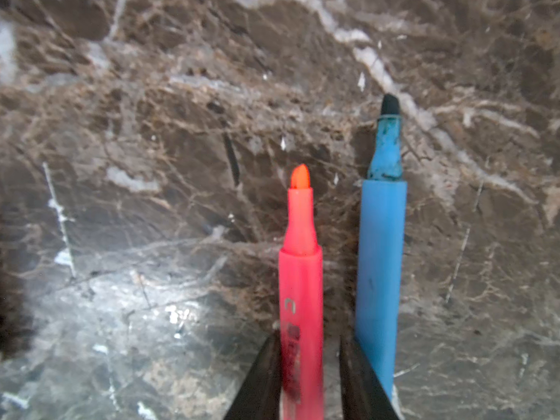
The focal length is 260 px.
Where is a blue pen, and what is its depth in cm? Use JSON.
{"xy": [383, 185], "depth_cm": 8.2}
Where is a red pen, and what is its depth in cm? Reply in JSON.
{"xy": [299, 256], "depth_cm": 8.1}
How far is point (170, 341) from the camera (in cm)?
9.2
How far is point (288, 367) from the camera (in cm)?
8.6
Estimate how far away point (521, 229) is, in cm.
10.8
